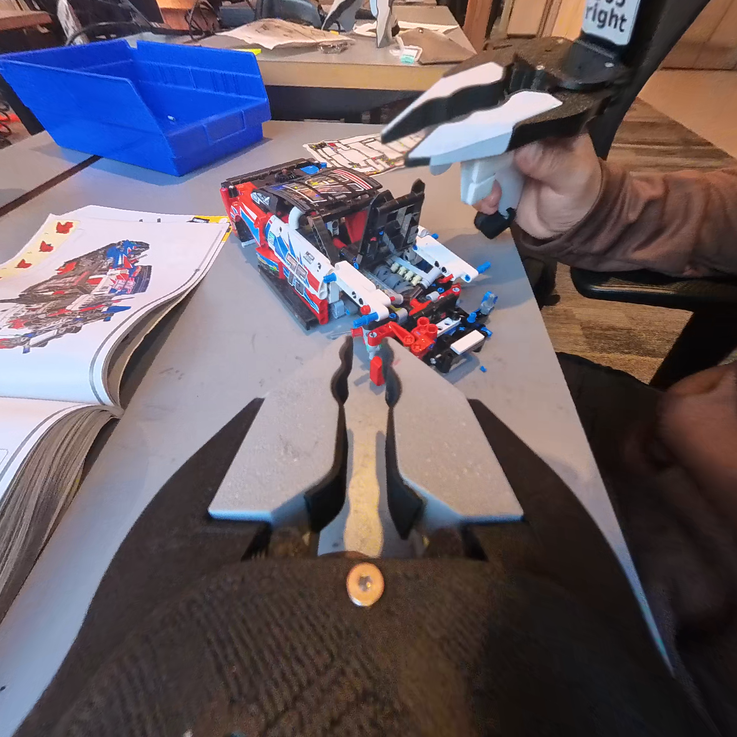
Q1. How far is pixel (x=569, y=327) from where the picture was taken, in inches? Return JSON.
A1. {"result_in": 48.4}

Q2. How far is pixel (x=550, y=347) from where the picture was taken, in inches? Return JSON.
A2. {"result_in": 9.4}

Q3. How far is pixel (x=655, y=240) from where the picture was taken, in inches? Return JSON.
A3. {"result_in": 10.8}

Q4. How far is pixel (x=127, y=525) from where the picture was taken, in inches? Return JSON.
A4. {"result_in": 6.3}

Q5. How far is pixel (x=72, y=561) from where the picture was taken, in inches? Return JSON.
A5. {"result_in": 5.9}

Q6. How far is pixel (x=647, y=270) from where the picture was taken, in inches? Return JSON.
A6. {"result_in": 11.5}

